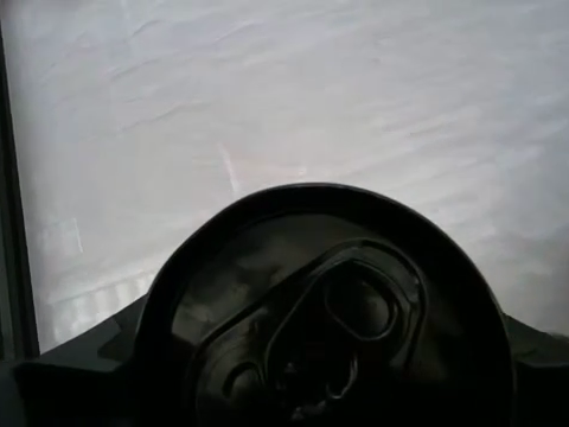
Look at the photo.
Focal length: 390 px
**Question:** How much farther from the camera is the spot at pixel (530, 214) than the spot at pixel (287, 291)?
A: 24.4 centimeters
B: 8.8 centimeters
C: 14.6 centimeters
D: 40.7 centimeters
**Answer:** C

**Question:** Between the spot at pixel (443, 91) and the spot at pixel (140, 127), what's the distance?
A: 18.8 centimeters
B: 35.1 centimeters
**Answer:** A

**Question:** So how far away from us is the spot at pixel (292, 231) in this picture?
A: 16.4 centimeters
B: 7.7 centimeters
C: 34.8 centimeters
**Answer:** B

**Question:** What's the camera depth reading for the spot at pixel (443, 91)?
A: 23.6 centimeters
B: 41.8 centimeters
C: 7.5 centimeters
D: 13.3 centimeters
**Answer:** A

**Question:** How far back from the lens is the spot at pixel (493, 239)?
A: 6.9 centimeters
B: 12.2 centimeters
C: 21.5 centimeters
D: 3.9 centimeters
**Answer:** C

